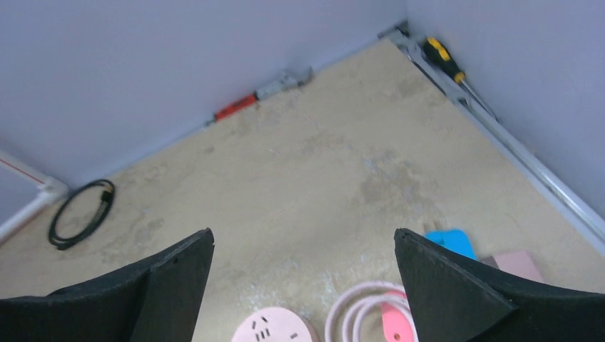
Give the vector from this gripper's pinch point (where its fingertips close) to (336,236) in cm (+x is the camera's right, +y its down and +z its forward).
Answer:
(3.9, 5.5, 25.8)

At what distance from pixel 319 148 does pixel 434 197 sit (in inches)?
7.55

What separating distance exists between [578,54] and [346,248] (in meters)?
0.31

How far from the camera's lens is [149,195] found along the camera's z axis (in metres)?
0.57

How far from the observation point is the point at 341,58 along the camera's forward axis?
61.9 centimetres

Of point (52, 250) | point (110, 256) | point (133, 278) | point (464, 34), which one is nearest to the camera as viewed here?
point (133, 278)

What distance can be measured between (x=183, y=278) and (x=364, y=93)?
1.588ft

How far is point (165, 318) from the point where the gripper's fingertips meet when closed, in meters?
0.07

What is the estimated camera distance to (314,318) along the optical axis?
359 mm

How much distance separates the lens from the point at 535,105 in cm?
37.9

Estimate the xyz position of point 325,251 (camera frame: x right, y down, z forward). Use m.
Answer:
(0.022, 0.099, 0.400)

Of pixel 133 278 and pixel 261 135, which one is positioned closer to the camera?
pixel 133 278

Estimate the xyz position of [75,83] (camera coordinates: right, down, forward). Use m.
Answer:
(-0.408, -0.162, 0.536)

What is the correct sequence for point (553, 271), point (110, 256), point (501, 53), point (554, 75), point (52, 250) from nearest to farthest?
point (553, 271), point (554, 75), point (501, 53), point (110, 256), point (52, 250)

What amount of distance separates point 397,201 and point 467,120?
0.16 m

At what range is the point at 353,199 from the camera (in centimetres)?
42.8

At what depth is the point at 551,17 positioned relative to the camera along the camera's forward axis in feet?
0.99

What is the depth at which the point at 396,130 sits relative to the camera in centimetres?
47.0

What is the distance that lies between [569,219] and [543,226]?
0.03 metres

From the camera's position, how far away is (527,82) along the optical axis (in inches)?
14.74

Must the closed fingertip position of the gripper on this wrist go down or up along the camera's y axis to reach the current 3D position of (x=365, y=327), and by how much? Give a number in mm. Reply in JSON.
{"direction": "down", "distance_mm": 141}

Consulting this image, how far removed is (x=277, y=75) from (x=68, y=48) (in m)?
0.35

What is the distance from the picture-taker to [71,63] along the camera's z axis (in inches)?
20.15

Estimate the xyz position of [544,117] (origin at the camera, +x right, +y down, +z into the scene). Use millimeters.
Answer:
(288, -70, 374)

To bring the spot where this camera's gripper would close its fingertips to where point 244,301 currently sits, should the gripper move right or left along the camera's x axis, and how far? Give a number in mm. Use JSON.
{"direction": "left", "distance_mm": 81}

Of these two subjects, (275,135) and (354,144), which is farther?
(275,135)

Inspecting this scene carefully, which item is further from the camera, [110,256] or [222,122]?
[222,122]
